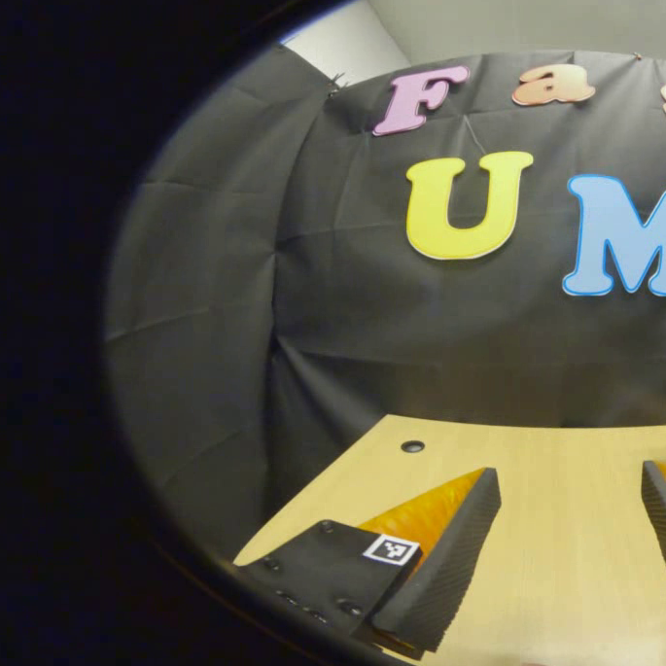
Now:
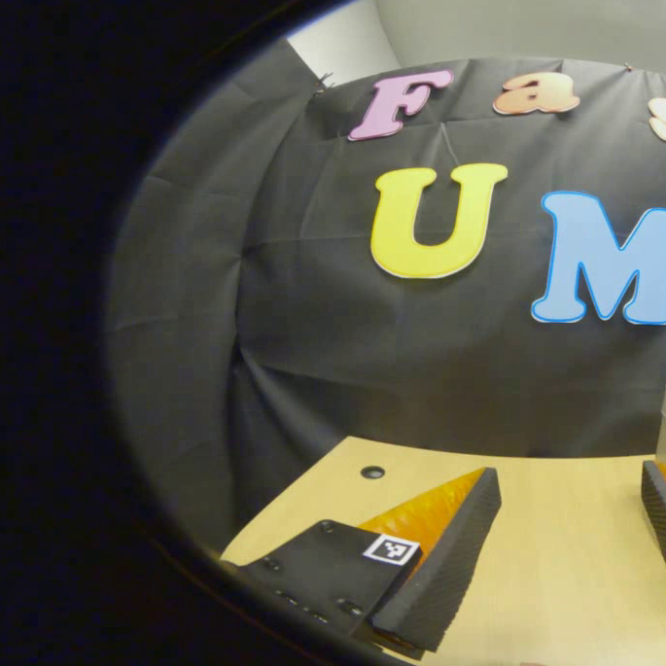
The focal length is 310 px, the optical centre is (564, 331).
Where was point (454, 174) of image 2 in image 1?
[482, 162]
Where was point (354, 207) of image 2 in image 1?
[386, 197]
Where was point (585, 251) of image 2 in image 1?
[611, 229]
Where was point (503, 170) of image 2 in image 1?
[528, 157]
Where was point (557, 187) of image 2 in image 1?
[580, 171]
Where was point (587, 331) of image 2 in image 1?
[615, 303]
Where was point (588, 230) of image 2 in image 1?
[613, 210]
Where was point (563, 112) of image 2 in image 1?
[580, 101]
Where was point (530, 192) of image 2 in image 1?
[554, 177]
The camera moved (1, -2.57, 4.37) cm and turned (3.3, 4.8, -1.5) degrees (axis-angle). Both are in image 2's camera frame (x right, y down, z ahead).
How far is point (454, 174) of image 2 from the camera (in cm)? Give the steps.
Same point in image 1: (482, 162)
Lens distortion: too large to triangulate
Depth ~ 57.1 cm
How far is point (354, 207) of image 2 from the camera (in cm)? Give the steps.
Same point in image 1: (386, 197)
Lens distortion: too large to triangulate
Depth ~ 55.3 cm
